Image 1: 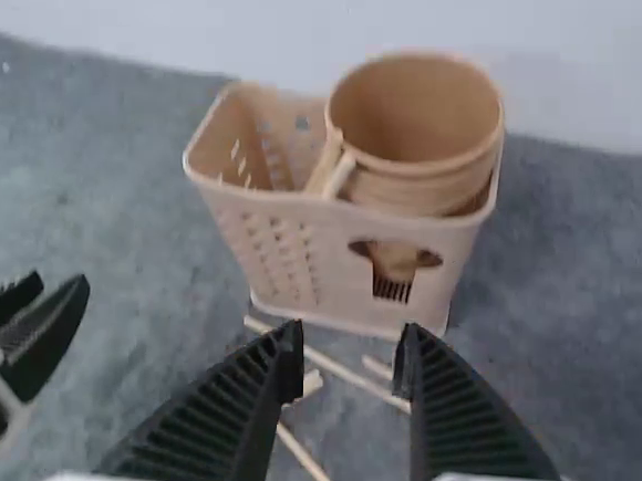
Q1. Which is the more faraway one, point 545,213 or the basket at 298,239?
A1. point 545,213

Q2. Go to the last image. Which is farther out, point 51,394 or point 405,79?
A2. point 51,394

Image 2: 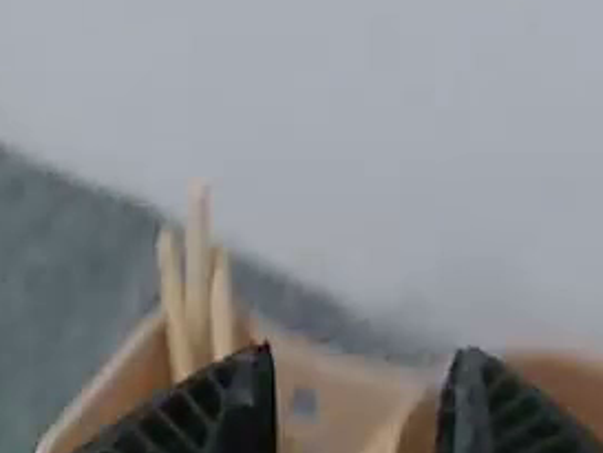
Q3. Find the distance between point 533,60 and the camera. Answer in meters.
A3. 0.381 m

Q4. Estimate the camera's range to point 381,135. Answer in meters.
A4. 0.441 m

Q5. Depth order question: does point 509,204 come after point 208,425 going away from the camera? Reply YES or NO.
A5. YES

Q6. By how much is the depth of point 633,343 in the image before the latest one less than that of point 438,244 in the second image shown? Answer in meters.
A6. 0.127 m

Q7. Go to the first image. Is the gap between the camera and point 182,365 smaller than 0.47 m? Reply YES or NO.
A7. YES

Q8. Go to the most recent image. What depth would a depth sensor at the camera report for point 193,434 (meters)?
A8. 0.113 m

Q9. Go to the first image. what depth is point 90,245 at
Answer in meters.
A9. 0.441 m

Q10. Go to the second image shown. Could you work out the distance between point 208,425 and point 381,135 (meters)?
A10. 0.337 m

